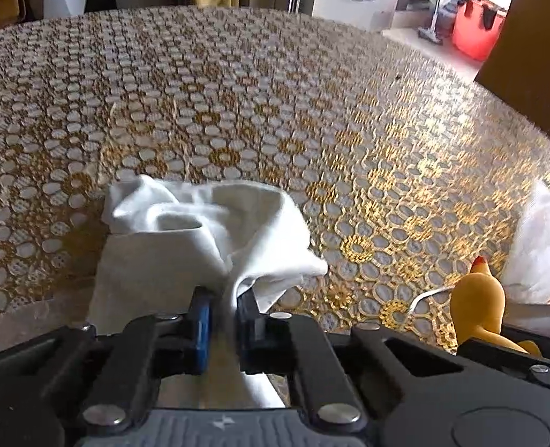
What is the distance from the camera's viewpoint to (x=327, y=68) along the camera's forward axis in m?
0.36

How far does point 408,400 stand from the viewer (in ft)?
0.22

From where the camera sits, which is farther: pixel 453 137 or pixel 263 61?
pixel 263 61

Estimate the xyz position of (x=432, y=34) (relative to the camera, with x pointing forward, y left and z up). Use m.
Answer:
(1.961, -0.922, 1.034)

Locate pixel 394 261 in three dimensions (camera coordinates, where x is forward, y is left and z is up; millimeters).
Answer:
(223, -69, -22)

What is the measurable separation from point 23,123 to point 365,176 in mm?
255

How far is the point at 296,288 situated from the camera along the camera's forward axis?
19.3 cm

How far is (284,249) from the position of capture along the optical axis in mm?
180

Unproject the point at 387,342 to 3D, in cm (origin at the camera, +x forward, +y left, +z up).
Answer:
(9.1, -2.7, -2.8)

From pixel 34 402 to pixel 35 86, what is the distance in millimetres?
319

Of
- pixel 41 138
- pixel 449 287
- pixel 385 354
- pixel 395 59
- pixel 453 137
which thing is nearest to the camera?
pixel 385 354

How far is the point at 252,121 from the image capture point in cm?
29.0

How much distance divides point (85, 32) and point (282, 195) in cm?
32.5

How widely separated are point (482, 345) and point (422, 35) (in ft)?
7.46

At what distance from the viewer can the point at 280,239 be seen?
0.18m

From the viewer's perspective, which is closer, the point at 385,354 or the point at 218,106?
the point at 385,354

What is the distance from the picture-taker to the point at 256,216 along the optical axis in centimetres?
19.5

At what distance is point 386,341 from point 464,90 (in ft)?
1.30

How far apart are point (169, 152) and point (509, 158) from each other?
0.961 ft

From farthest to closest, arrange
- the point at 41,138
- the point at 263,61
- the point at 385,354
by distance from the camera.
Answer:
1. the point at 263,61
2. the point at 41,138
3. the point at 385,354

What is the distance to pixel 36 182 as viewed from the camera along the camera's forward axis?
21.9cm

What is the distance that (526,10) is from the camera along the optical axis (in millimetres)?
513

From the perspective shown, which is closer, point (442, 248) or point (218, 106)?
point (442, 248)
